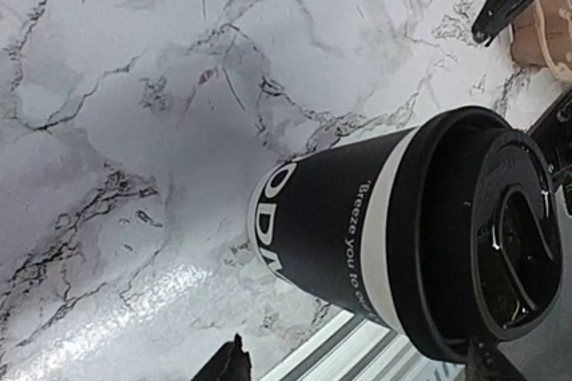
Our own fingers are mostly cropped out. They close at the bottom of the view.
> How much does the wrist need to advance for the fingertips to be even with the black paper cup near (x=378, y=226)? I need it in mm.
39 mm
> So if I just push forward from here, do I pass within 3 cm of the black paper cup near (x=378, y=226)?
Yes
